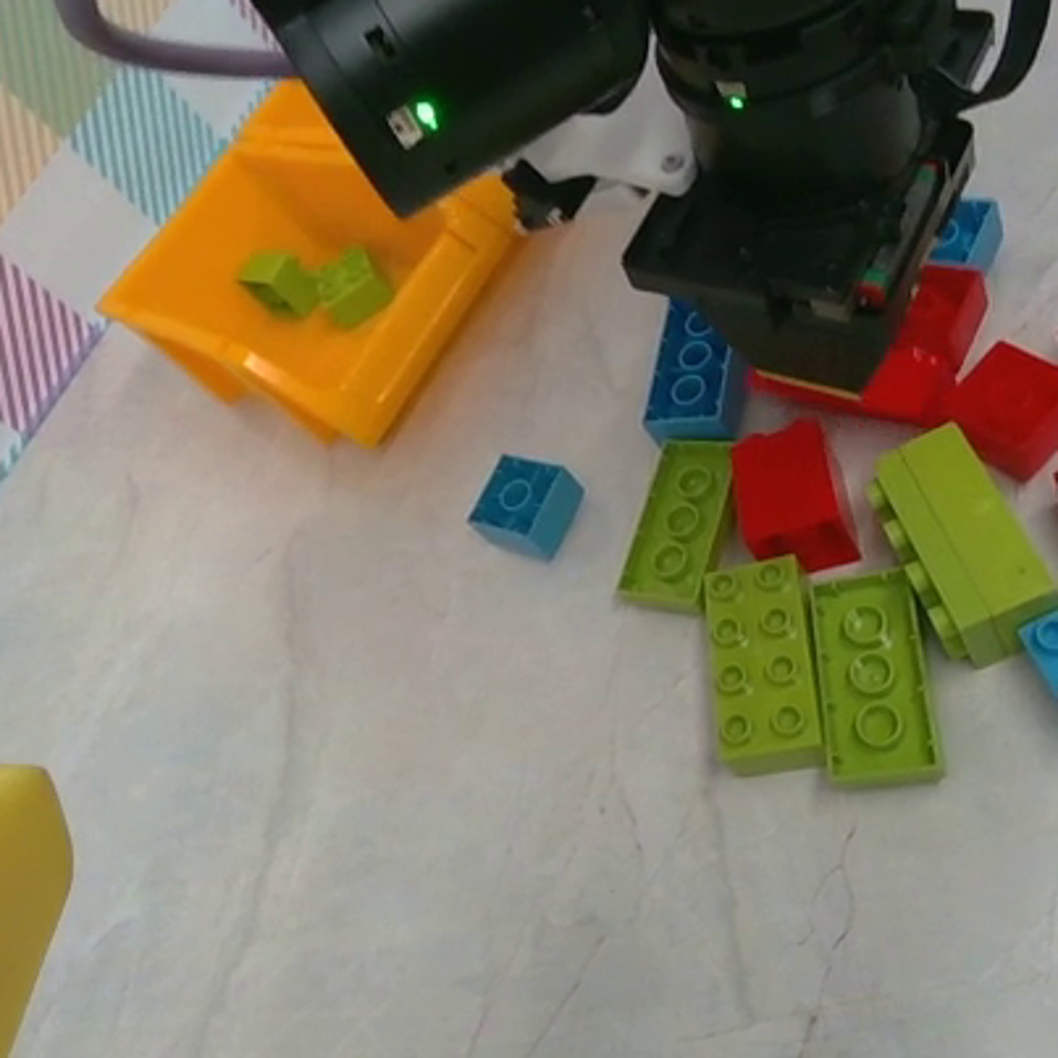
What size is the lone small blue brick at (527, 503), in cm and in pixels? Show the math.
Actual span ≈ 3.8 cm
Edge pixels: (487, 483), (572, 526)
Span in pixels = sqrt((572 - 487)^2 + (526 - 483)^2) = 95 px
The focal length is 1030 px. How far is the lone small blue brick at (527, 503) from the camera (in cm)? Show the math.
Depth = focal length * actual span / span in pixels = 1030 * 3.8 / 95 = 41.2 cm
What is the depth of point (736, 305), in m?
0.26
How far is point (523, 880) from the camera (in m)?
0.34
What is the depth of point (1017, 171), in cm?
40.1
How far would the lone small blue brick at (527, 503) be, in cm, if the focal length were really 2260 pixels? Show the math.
Depth = focal length * actual span / span in pixels = 2260 * 3.8 / 95 = 90.4 cm
